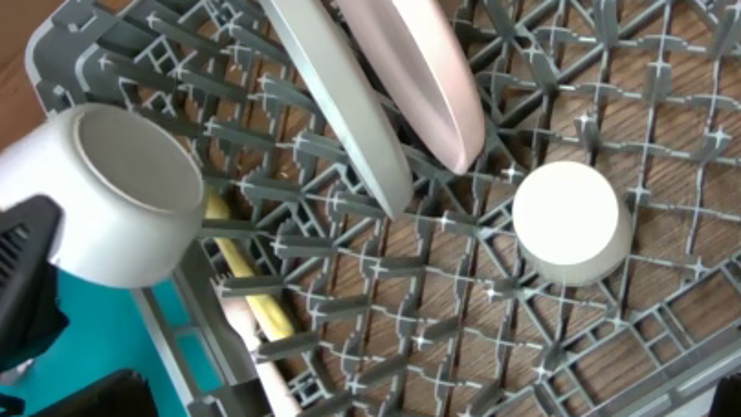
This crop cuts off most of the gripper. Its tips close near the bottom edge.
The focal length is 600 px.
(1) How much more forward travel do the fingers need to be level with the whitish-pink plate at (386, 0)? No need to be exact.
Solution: 22 cm
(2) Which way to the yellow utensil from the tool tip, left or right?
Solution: left
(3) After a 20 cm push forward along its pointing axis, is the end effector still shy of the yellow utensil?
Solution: yes
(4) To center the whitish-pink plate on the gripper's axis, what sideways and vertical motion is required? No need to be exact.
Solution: 2 cm left, 3 cm up
